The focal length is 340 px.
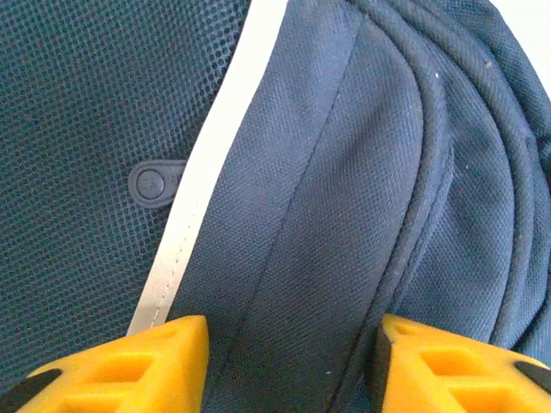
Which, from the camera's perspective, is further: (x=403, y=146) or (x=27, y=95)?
(x=27, y=95)

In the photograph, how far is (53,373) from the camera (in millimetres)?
63

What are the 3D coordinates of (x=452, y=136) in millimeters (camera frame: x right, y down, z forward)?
(47, -19, 90)

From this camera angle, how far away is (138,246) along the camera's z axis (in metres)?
0.10

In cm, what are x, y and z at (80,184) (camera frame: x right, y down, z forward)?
(-6.3, -0.7, 10.6)

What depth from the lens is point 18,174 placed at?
10.8 cm

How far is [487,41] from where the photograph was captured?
0.09m

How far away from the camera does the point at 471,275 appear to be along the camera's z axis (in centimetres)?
8.8

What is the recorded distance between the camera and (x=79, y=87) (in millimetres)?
104

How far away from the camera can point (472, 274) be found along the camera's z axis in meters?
0.09

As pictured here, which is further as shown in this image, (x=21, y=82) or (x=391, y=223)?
(x=21, y=82)

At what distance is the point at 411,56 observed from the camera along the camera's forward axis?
0.288ft

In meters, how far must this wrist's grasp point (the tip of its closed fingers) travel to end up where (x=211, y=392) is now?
0.03

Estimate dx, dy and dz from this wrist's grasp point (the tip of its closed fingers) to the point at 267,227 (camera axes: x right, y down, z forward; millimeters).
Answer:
(-5, -28, 4)

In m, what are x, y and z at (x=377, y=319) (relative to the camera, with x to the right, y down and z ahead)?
(0.025, 0.028, 0.084)

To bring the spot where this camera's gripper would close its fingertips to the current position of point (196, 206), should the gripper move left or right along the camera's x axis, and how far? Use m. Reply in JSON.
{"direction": "left", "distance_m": 0.024}

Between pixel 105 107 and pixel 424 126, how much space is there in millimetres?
95

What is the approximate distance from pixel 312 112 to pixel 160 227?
0.05 meters

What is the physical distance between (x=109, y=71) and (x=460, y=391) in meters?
0.12

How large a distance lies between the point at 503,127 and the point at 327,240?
2.21 inches

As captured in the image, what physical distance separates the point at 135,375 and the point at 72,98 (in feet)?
0.28

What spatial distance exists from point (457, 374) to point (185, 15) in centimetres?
10.9

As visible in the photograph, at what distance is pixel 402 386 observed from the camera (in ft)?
0.21
